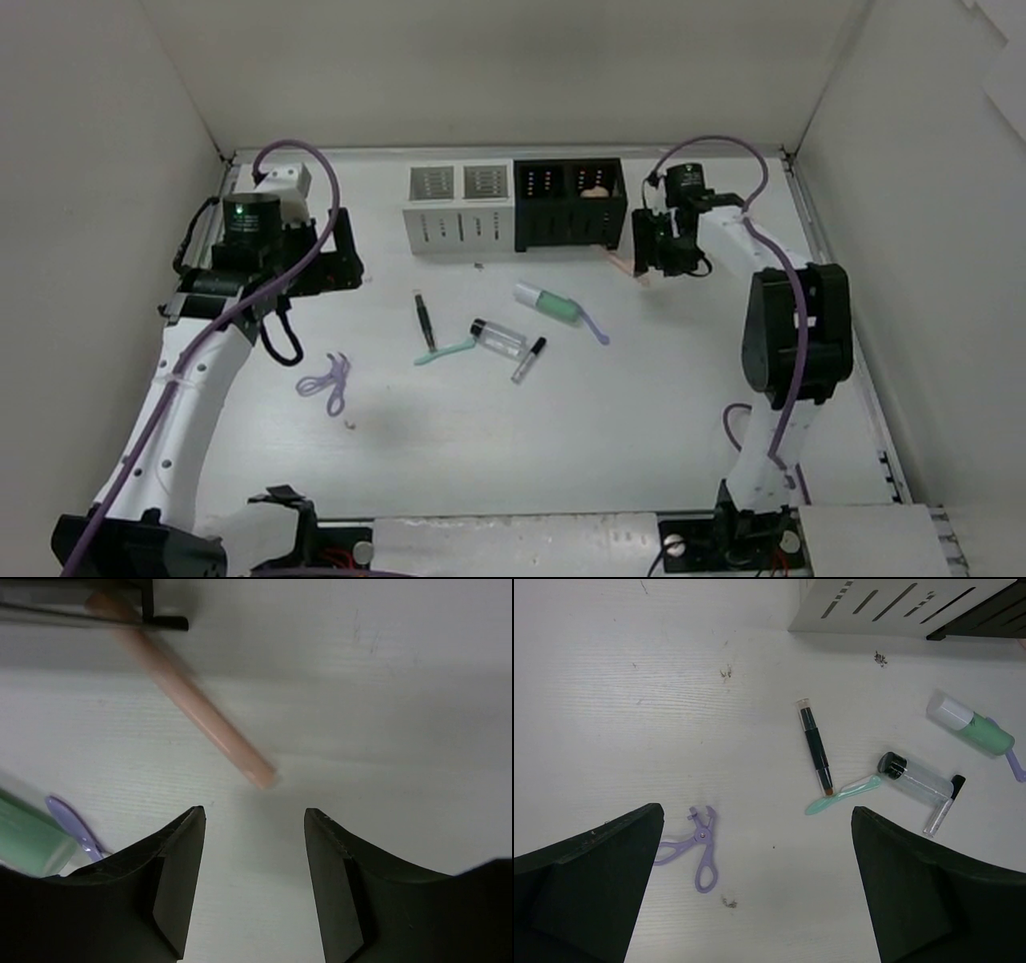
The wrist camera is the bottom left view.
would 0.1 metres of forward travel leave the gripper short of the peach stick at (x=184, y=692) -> no
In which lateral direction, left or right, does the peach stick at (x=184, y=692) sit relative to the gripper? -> Left, judging by the image.
